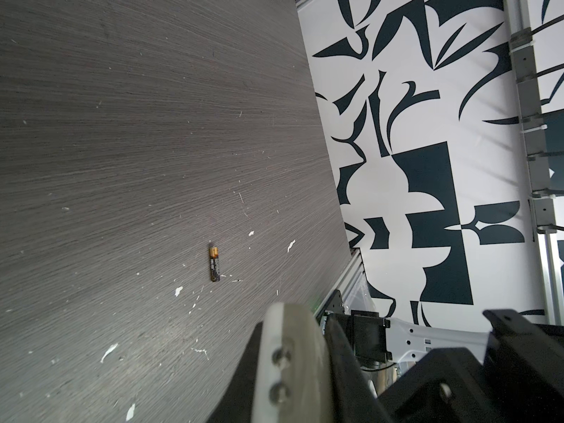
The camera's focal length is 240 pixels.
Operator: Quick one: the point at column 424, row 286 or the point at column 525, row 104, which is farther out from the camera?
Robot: The point at column 424, row 286
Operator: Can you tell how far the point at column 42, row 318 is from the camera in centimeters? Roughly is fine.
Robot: About 20 cm
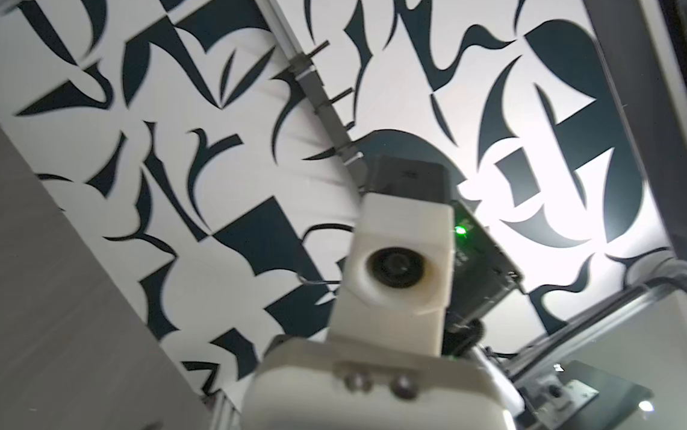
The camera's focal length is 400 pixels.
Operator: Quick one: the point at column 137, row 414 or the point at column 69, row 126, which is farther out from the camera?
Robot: The point at column 69, row 126
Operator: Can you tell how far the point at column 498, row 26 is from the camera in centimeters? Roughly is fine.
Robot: About 72 cm
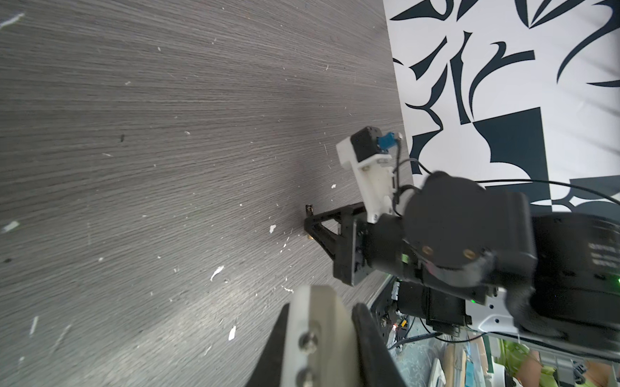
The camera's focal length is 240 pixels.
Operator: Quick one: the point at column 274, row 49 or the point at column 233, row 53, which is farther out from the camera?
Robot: The point at column 274, row 49
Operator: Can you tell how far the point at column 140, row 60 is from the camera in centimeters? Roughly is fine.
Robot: About 20 cm
